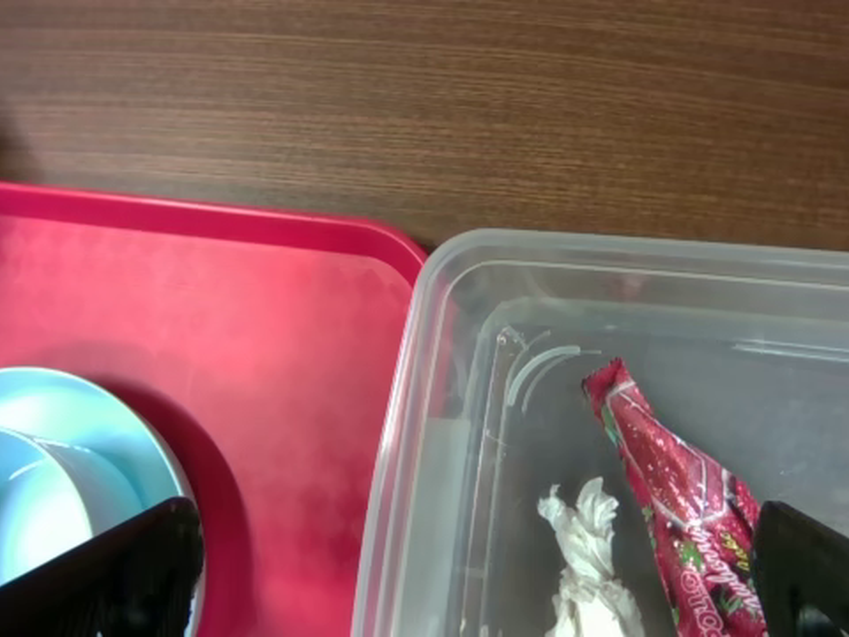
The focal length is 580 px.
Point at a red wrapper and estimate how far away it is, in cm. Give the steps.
Position in the image: (699, 505)
Edges: (644, 515), (736, 479)
Size in pixels = √((736 − 644)² + (515 − 479)²) = 99 px
Actual size ≈ 3.7 cm
Depth = focal length × actual size / size in pixels = 580 × 3.7 / 99 = 21.7 cm
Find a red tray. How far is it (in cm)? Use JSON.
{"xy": [220, 308], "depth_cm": 27.2}
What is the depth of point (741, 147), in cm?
25.4
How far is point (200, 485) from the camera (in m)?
0.260
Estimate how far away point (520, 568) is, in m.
0.235
